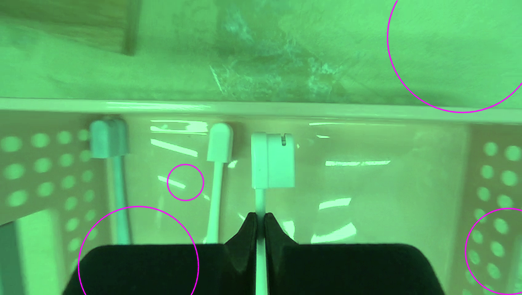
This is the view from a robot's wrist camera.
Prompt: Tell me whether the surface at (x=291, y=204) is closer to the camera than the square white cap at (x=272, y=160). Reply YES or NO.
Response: NO.

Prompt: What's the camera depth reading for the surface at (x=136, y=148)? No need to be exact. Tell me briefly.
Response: It's 20 cm away.

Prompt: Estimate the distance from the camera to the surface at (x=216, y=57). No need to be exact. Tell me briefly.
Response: Close to 19 cm.

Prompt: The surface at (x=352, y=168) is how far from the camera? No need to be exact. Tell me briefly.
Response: The surface at (x=352, y=168) sits about 19 cm away.

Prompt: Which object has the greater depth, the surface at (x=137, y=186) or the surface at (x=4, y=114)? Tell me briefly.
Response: The surface at (x=137, y=186) is the more distant one.

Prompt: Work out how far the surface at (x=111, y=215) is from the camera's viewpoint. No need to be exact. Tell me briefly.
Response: Depth: 21 cm.

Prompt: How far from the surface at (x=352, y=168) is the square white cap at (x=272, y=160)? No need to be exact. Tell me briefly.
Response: 9 cm

